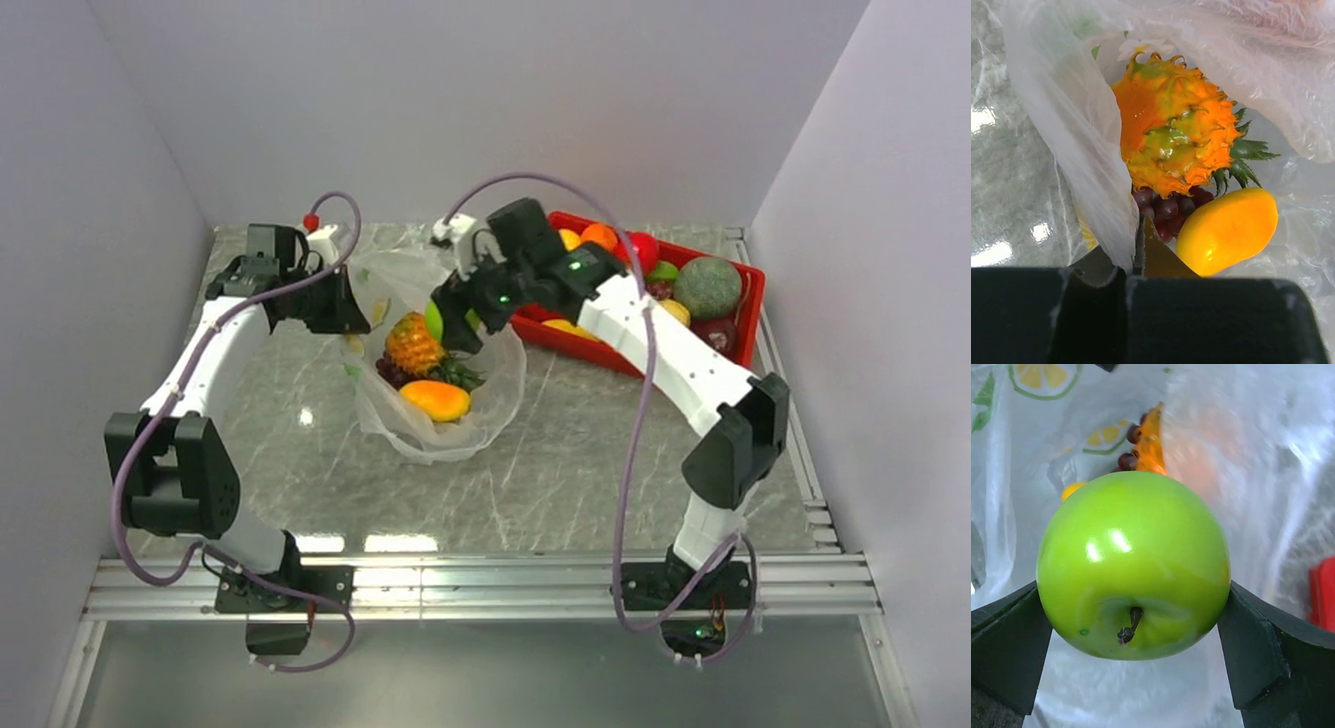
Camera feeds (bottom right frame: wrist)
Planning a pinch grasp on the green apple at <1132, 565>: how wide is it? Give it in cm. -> I'd estimate 7.2 cm.
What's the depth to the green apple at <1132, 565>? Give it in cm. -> Estimated at 9.6 cm.
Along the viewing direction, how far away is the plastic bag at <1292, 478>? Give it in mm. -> 359 mm.
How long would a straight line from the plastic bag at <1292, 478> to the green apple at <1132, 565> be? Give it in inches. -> approx 13.0 in
